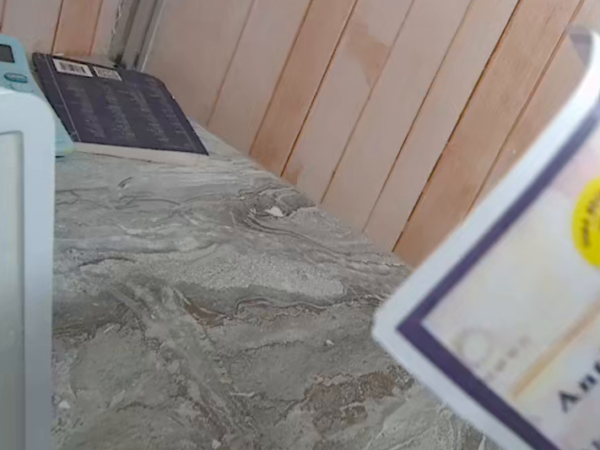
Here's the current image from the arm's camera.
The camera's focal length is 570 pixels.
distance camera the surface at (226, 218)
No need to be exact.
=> 61 cm
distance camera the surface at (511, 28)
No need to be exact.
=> 63 cm
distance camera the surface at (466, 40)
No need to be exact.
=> 66 cm
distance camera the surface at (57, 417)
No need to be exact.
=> 38 cm
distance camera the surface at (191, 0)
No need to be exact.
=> 83 cm
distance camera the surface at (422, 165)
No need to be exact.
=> 73 cm
